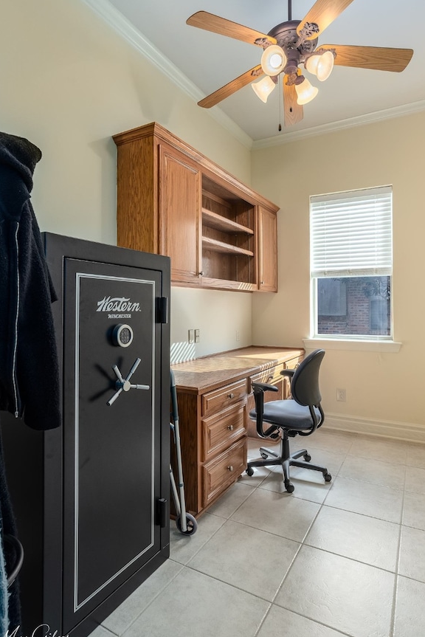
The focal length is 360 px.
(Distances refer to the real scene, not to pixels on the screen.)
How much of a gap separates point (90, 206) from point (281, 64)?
1.30 meters

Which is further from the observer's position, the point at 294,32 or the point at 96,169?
the point at 96,169

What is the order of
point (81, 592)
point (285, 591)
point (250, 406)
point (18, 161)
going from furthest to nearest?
point (250, 406) > point (285, 591) > point (81, 592) > point (18, 161)

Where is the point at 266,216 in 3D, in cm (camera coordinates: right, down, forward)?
(59, -111, 389)

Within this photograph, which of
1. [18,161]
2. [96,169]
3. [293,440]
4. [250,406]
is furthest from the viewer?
[293,440]

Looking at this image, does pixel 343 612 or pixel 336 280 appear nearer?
pixel 343 612

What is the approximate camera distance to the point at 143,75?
8.40ft

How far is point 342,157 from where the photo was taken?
376 centimetres

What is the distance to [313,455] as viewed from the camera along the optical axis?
3145 mm

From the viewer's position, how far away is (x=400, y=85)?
3.13 m

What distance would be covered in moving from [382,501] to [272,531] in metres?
0.84

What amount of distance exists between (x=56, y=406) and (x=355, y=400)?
346 cm

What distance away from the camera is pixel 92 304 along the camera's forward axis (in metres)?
1.40

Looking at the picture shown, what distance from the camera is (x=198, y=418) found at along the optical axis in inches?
82.7

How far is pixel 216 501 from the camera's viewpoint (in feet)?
7.88

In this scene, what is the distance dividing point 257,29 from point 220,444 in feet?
9.40

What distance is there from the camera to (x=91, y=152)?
7.04 feet

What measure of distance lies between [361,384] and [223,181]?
246cm

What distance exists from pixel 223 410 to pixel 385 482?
1.38 metres

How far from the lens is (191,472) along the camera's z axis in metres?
2.12

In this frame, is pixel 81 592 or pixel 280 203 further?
pixel 280 203

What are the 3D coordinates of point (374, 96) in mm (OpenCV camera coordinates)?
(1495, -2051, 3274)

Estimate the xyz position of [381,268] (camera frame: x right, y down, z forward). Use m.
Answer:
(1.72, -0.51, 3.65)
